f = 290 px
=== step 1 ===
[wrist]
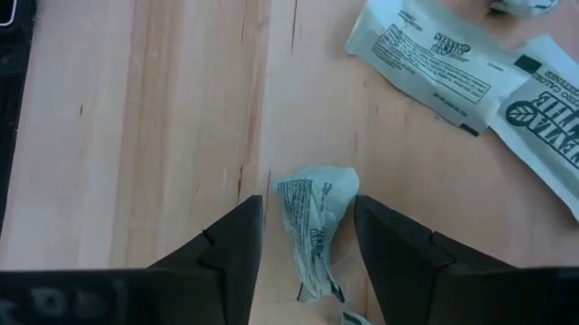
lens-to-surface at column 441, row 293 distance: 6.1 centimetres.
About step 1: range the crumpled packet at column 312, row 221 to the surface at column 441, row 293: 5.1 centimetres.
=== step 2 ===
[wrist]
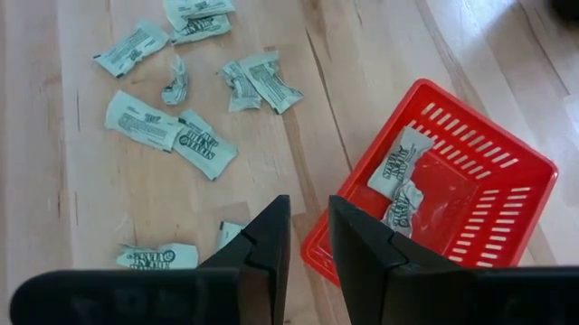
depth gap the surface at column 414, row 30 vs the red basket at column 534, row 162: 8.7 centimetres.
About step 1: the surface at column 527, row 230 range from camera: 9.5 centimetres.
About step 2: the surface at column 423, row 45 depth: 28.4 centimetres.
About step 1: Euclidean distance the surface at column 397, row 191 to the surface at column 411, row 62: 4.7 centimetres.
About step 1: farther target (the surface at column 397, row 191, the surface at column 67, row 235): The surface at column 67, row 235.
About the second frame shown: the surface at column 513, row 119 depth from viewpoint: 26.8 centimetres.
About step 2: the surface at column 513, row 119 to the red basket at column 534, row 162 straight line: 8.6 centimetres.
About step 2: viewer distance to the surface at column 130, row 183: 23.1 centimetres.
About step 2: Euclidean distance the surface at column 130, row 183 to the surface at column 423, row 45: 29.1 centimetres.
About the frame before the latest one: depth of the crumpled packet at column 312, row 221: 10.7 centimetres.
